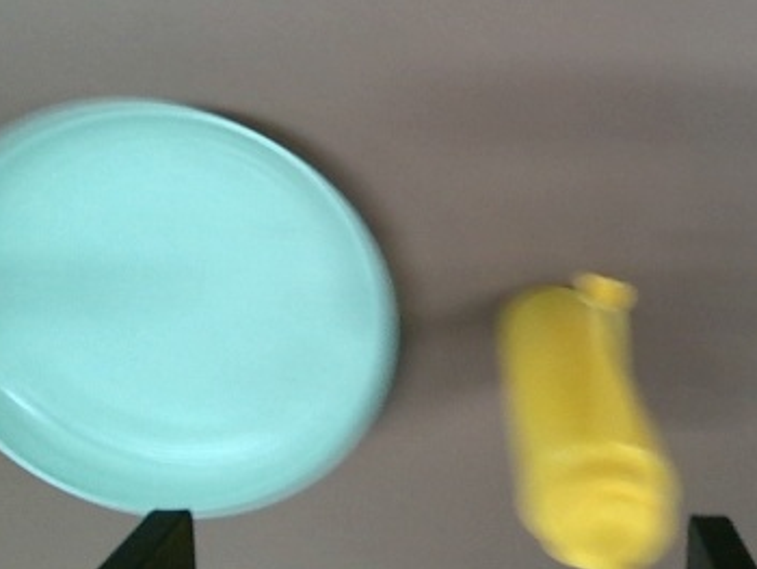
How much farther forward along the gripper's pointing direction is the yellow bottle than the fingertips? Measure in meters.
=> 0.106
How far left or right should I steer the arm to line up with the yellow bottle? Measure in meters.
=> 0.041 to the right
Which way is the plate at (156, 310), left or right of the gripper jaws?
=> left
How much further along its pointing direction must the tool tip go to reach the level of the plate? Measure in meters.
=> 0.225
